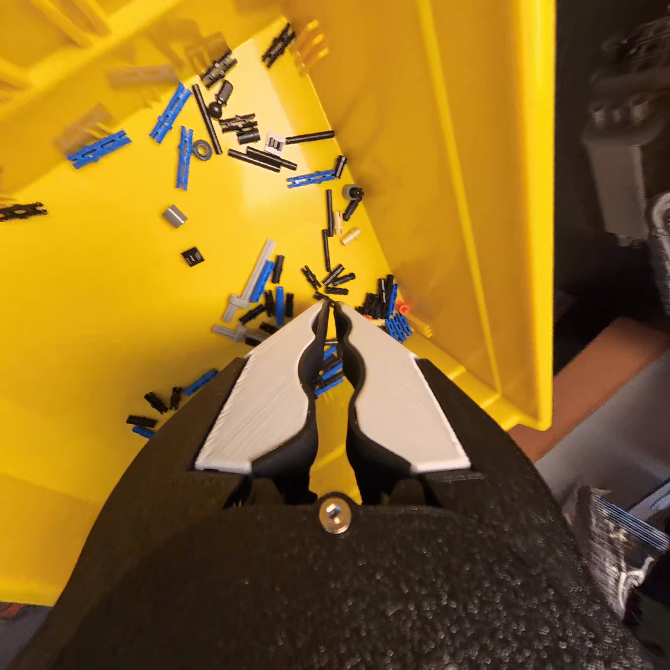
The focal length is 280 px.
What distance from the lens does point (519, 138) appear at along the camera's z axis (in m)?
0.066

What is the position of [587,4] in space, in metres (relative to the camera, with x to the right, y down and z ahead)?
(0.095, -0.125, 0.106)

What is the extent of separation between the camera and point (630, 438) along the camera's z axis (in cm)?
24.3

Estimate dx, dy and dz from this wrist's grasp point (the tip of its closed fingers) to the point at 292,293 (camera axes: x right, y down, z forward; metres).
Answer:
(-0.025, -0.010, 0.012)

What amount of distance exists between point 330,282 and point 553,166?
0.137 m

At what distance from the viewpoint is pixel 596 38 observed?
0.109 meters

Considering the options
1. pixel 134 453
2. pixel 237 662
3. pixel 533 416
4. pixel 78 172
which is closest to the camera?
pixel 237 662

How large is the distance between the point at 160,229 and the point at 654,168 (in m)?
0.215

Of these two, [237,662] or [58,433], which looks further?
[58,433]

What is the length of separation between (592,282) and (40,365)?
31.4 cm

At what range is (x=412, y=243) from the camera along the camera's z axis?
0.452 ft

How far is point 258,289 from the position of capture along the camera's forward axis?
151 millimetres

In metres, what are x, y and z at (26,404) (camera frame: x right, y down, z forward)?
(-0.164, 0.037, 0.150)

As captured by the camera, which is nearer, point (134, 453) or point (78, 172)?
point (78, 172)

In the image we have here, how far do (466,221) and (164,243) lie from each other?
0.433 ft

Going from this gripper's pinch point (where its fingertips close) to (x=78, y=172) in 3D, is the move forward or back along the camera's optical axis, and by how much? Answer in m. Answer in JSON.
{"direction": "back", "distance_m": 0.039}

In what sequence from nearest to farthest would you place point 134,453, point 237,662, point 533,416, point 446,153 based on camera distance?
point 237,662 < point 446,153 < point 533,416 < point 134,453

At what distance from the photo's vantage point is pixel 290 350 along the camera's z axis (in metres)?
0.100

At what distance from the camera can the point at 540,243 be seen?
0.081m

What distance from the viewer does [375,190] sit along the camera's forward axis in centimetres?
13.7

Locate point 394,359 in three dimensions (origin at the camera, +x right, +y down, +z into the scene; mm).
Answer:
(21, 8, 97)

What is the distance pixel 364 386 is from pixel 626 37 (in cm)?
15.8

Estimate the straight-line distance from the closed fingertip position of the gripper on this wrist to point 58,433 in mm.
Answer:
176

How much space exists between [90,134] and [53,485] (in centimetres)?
20.5

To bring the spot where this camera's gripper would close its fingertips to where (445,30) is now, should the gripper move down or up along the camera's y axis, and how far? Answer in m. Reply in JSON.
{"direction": "up", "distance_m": 0.056}

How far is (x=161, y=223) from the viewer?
0.426 ft

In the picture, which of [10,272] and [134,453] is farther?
[134,453]
